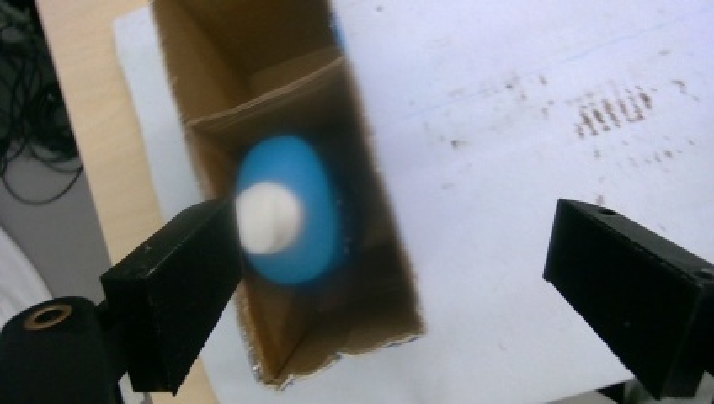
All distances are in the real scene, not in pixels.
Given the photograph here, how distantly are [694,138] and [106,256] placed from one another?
1.37 meters

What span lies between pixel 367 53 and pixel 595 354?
0.36 metres

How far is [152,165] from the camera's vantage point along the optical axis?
1.273 ft

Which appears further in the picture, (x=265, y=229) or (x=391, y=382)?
(x=391, y=382)

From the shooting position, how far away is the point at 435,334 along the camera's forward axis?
345mm

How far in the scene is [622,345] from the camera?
7.6 cm

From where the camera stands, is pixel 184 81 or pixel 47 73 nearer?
pixel 184 81

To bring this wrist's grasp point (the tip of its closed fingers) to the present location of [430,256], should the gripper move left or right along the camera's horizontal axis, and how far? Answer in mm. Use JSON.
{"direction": "right", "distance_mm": 59}

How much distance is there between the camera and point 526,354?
338 mm

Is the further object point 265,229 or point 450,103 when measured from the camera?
point 450,103

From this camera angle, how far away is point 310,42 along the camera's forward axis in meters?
0.34

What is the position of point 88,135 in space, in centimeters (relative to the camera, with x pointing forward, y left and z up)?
(40.7, 30.2, 7.5)

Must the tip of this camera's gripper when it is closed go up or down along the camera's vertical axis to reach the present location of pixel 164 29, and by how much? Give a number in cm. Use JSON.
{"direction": "up", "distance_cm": 10.8}

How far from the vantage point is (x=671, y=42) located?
33.8 cm

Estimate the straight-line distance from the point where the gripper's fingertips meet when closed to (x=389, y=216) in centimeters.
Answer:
23.0

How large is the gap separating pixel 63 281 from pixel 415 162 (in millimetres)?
1292

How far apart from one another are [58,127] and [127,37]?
36.89 inches

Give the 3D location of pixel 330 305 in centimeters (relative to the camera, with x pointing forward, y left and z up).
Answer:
(34.7, 2.5, -9.8)

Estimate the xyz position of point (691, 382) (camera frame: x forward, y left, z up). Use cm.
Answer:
(6.5, -6.0, -3.2)

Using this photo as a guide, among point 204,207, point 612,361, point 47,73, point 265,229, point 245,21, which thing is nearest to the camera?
point 204,207

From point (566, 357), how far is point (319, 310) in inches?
9.16

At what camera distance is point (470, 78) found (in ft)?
1.16

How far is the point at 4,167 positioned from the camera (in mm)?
1171

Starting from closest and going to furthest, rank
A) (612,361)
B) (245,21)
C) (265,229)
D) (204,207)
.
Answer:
(204,207) < (265,229) < (245,21) < (612,361)

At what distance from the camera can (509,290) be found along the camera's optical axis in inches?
13.42

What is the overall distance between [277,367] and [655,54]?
42.1 centimetres

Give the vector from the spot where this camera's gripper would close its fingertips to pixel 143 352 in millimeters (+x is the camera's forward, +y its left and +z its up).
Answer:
(-47, 49, -20)
